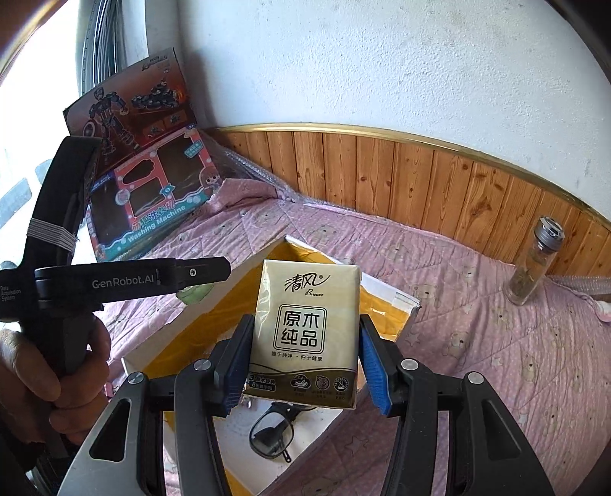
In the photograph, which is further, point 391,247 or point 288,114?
point 288,114

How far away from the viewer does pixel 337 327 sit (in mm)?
105

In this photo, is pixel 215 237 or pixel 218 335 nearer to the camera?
pixel 218 335

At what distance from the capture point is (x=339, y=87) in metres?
0.43

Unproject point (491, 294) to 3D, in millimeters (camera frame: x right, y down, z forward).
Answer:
(383, 74, 368)

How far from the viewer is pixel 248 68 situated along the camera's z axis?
495mm

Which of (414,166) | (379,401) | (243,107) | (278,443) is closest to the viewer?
(379,401)

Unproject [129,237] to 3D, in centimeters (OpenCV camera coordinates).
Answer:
(-52.2, -6.2, 55.2)

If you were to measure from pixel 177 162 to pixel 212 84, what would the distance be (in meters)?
0.30

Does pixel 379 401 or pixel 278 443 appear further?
pixel 278 443

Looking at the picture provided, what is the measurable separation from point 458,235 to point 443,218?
6.0 cm

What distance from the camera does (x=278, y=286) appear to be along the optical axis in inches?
4.68

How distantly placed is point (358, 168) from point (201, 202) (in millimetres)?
451

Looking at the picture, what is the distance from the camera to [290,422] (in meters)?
0.25

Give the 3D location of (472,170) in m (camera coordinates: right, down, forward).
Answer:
(0.356, -0.188, 0.383)

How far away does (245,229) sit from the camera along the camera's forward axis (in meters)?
0.60

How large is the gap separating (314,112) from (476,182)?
0.42 metres

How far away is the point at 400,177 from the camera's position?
1.628ft

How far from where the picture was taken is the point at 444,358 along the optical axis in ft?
0.97

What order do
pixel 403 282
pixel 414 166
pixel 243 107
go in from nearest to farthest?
pixel 403 282 → pixel 414 166 → pixel 243 107

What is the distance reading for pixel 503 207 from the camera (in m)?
0.38

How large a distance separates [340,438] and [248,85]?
2.705ft

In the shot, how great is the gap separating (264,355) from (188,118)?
2.708 ft
